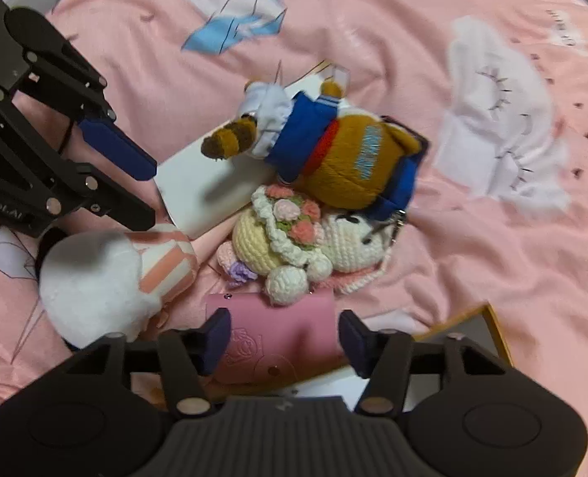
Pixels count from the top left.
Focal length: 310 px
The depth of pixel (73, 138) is 8 inches.
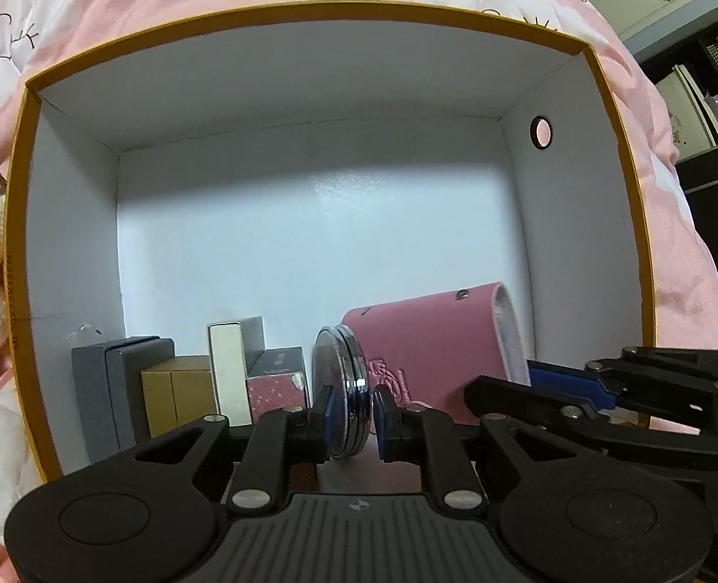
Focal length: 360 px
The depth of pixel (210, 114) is 7 inches.
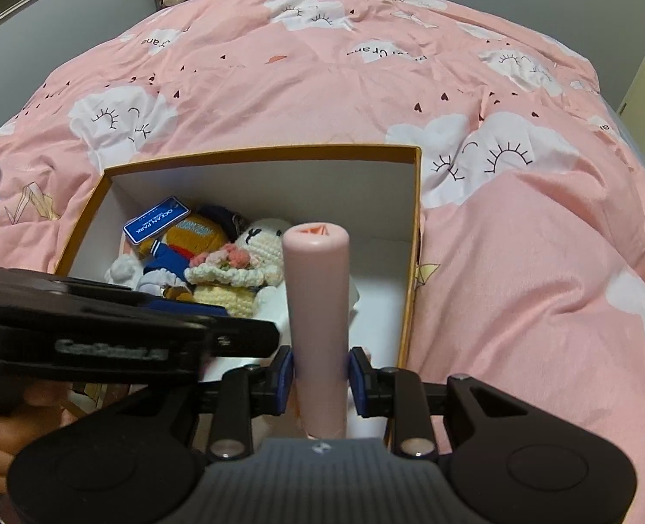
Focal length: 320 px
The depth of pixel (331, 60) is 21 inches.
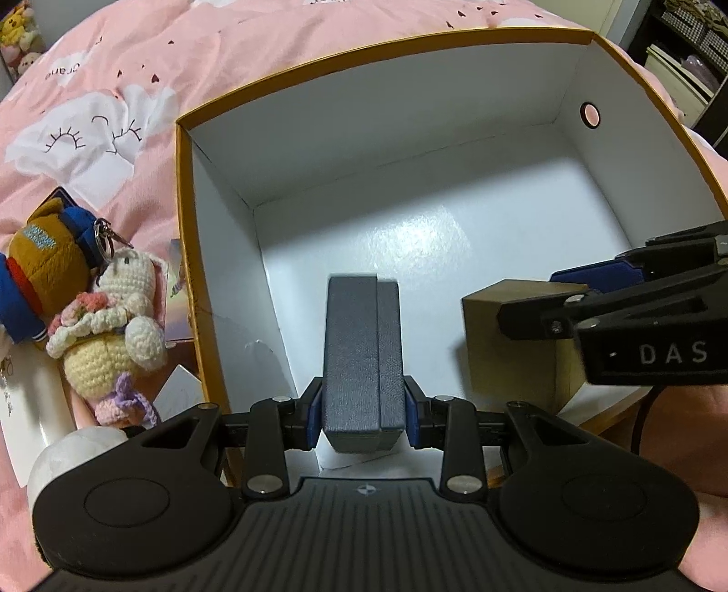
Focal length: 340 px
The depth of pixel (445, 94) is 8 inches.
